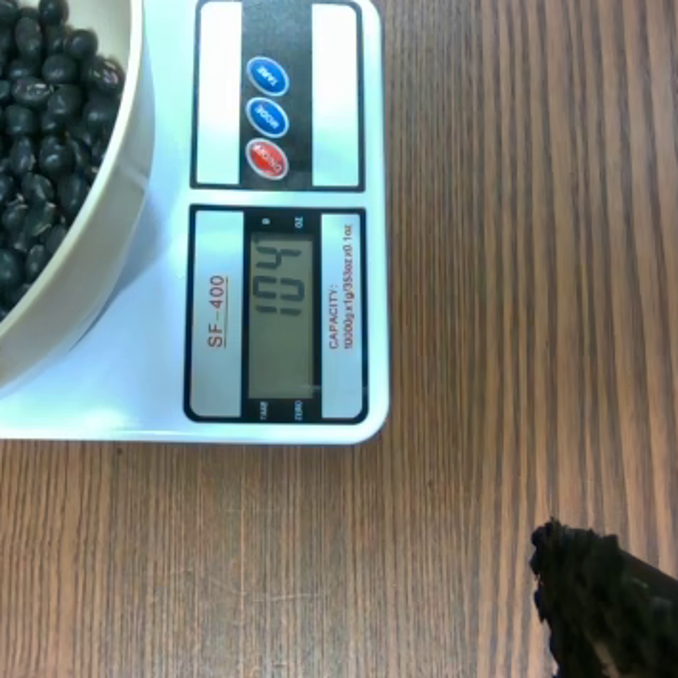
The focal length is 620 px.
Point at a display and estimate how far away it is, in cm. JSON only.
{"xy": [282, 253], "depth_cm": 19.6}
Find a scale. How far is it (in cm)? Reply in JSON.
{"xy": [230, 353], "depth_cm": 19.1}
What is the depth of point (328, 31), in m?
0.207
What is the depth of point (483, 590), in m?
0.194
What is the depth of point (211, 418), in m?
0.188
